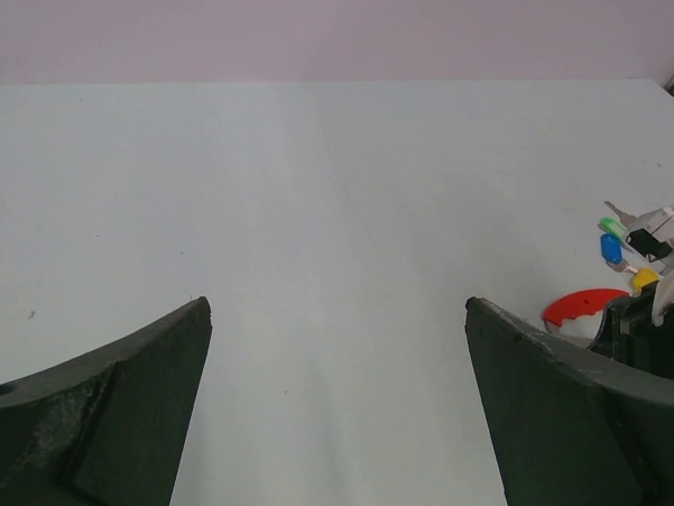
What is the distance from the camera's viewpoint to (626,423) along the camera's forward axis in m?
0.066

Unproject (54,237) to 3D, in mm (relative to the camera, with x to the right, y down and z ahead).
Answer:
(-289, -16, 448)

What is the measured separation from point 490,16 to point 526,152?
0.219m

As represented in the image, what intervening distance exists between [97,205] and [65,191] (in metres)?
0.043

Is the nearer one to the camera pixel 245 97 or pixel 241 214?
pixel 241 214

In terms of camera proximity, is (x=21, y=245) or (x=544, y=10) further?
(x=544, y=10)

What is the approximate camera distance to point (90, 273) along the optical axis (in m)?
0.426

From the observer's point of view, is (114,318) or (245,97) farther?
(245,97)

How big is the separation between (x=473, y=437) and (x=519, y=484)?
0.292 metres

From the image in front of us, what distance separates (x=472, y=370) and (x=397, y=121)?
0.385 m

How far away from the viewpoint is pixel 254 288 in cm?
43.8

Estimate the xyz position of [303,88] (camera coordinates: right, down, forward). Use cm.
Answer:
(-5.1, -25.0, 66.7)

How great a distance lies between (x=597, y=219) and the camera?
56.3cm

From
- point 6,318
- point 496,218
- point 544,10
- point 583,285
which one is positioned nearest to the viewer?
point 6,318

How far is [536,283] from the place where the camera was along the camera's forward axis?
1.589 feet

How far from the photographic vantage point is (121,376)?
9.0 cm

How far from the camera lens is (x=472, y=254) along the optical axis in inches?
19.72

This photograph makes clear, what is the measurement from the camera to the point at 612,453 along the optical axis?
0.229ft

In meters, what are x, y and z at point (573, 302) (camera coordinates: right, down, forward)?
(0.257, 0.054, 0.470)

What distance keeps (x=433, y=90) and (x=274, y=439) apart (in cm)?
58.3

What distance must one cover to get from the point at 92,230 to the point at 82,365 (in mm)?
422

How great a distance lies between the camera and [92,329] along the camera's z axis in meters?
0.391

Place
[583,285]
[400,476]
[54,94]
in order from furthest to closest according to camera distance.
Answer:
[54,94] → [583,285] → [400,476]
